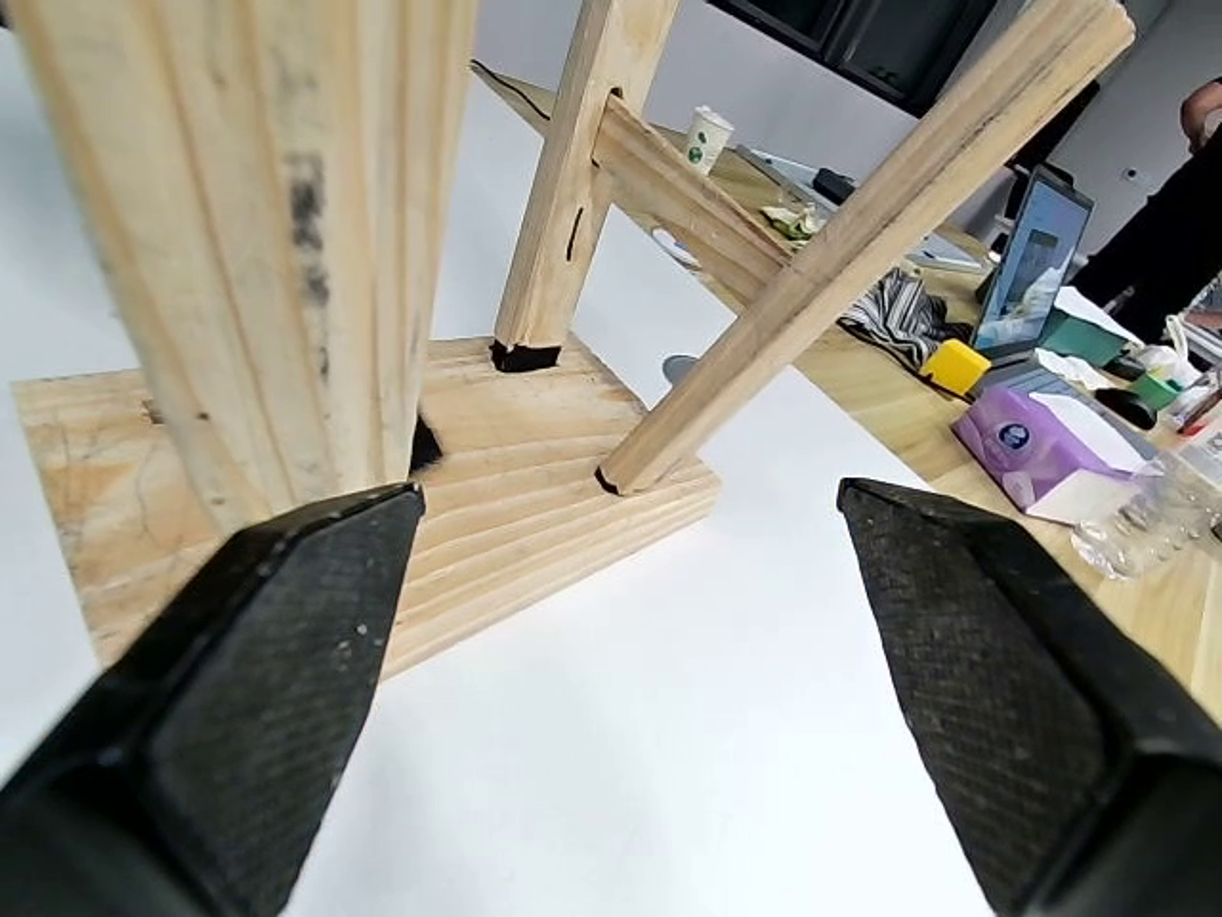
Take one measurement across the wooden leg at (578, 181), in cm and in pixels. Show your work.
True size ≈ 3.1 cm
Opposite edges: (538, 168), (607, 191)
Apparent size = √((607 − 538)² + (191 − 168)²) = 73 px
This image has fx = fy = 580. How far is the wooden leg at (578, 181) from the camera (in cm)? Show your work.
Distance from the camera = focal length × true size ÷ apparent size = 580 × 3.1 ÷ 73 = 24.6 cm
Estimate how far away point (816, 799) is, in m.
0.218
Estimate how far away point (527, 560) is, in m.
0.217
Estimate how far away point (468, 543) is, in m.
0.210
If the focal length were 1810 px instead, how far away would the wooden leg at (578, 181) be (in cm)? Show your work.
Distance from the camera = focal length × true size ÷ apparent size = 1810 × 3.1 ÷ 73 = 76.9 cm
